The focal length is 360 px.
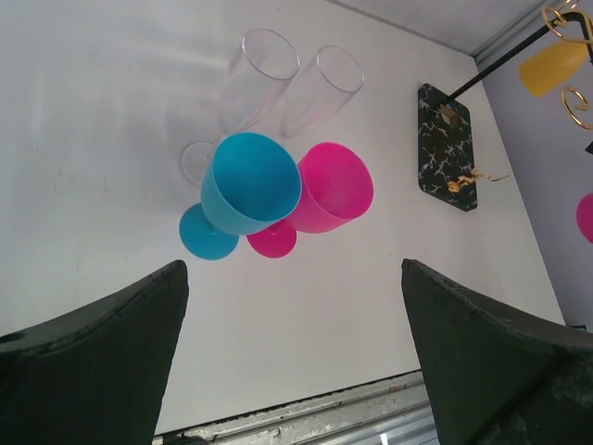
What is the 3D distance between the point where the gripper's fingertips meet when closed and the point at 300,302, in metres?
0.338

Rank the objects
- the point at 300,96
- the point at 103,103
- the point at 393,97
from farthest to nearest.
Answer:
1. the point at 393,97
2. the point at 103,103
3. the point at 300,96

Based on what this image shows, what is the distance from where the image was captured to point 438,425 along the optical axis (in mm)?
111

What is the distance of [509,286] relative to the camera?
0.702 meters

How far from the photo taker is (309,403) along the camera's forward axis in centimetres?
43.6

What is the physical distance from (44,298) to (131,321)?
1.060ft

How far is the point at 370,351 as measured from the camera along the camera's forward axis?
501 millimetres

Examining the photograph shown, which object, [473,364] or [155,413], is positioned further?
[155,413]

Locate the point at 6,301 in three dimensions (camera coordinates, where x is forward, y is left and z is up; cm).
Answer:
(33.2, 27.3, -7.3)

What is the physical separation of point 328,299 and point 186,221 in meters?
0.216

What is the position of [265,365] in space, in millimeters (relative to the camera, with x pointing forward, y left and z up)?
(427, 40, -169)

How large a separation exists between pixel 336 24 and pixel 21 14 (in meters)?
0.516

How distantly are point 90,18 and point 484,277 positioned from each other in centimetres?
75.1

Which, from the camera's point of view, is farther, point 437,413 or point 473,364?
point 437,413

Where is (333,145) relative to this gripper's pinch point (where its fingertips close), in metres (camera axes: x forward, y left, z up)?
(0.218, -0.037, 0.098)

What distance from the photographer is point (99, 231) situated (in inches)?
15.29

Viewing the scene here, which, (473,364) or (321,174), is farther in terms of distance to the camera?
(321,174)

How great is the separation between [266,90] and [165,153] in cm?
20.4

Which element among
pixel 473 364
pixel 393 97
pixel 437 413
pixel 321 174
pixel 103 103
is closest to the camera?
pixel 473 364

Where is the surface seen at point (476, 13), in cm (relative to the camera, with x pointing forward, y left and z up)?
(85.4, -42.5, 50.2)

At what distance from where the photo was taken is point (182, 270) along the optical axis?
0.141 meters

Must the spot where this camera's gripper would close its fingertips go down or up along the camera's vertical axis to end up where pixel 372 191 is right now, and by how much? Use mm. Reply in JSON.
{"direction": "up", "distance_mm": 51}

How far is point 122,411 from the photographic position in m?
0.093

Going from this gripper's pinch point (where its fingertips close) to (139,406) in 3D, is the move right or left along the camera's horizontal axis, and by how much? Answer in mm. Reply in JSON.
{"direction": "left", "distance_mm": 44}

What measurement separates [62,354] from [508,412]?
91 mm

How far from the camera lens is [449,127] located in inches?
29.51

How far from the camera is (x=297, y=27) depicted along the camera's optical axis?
0.651 metres
